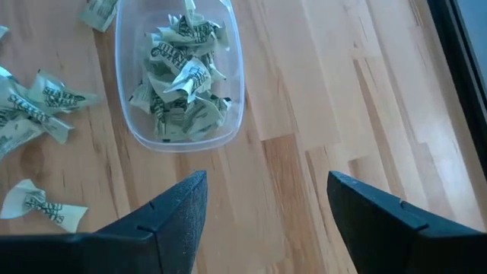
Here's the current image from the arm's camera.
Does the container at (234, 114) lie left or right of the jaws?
Left.
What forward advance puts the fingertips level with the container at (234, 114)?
14.5 centimetres.
